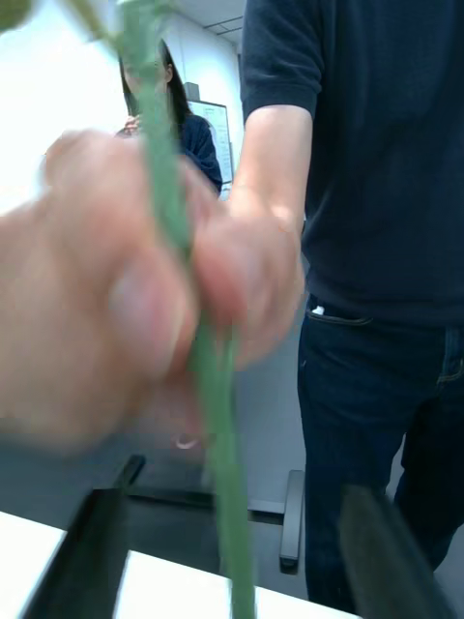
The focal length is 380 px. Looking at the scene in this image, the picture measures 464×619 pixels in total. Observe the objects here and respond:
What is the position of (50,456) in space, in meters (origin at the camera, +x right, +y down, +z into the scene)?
(-0.838, 0.695, 1.792)

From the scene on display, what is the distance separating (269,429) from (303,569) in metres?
0.667

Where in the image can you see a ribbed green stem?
(217, 426)

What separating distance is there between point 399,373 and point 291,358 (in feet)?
5.907

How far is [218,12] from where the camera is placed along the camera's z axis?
13.362ft

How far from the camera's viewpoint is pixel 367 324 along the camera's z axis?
1.938 feet

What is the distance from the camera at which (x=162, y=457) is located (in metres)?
1.708

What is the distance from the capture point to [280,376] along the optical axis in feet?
7.276

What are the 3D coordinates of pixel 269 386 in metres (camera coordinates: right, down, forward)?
(0.236, 0.424, 2.133)

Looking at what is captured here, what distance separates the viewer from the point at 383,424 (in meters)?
0.658

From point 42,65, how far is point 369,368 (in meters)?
2.822

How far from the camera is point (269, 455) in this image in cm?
165.0

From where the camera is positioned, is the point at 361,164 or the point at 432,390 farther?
the point at 432,390

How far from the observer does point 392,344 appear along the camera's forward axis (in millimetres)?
590

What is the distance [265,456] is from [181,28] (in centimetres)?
432.9

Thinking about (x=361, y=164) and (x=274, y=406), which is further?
(x=274, y=406)

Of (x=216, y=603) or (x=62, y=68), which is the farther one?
(x=62, y=68)

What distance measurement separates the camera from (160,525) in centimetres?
137.8
